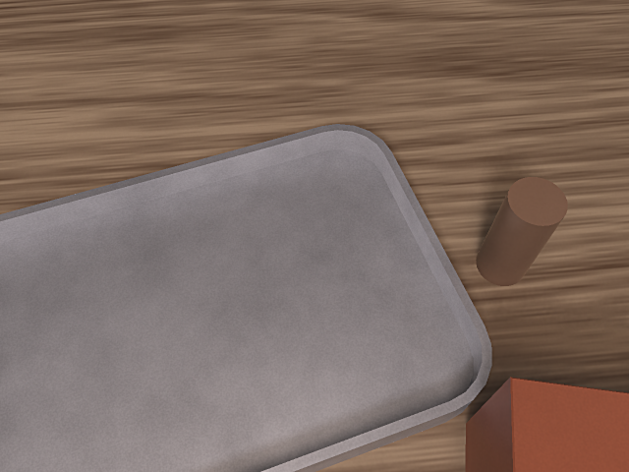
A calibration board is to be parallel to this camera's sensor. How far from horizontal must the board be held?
30 deg.
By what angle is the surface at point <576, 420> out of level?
0 deg.
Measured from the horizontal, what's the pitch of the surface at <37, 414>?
0 deg.
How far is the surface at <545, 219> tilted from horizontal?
1 deg.
